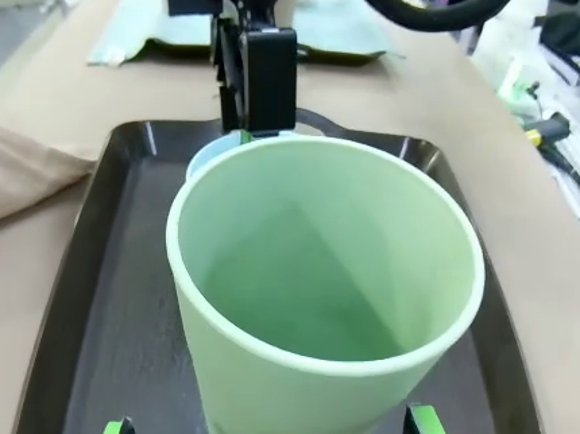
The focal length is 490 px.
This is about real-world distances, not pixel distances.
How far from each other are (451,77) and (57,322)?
0.557 meters

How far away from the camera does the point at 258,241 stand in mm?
179

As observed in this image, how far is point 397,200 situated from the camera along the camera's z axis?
0.526 ft

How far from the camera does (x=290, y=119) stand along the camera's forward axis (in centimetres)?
27.4

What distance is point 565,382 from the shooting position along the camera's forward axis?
293 mm

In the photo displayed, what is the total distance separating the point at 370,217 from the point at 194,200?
0.209 feet

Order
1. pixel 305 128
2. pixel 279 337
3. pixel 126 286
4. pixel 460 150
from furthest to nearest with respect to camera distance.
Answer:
pixel 460 150, pixel 305 128, pixel 126 286, pixel 279 337

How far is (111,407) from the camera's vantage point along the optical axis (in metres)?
0.239

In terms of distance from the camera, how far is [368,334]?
19.5cm

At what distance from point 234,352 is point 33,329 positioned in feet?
0.741

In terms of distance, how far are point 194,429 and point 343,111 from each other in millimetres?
362

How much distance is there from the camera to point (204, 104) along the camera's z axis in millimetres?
481

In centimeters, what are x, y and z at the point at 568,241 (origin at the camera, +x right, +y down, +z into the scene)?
(25.8, 1.7, 40.3)

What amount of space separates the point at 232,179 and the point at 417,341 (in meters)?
0.083

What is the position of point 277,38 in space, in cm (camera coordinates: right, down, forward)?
(-0.5, -9.5, 24.9)

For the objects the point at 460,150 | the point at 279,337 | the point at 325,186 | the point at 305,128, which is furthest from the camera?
the point at 460,150

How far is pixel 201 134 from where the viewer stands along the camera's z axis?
406 mm

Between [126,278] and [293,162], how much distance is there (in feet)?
0.621

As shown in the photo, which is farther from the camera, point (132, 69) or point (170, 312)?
point (132, 69)

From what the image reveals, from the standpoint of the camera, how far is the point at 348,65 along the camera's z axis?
1.931 feet

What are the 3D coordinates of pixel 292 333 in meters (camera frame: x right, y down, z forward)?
(0.001, 0.052, 0.215)

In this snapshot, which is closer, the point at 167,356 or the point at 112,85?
the point at 167,356

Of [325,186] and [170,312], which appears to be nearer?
[325,186]
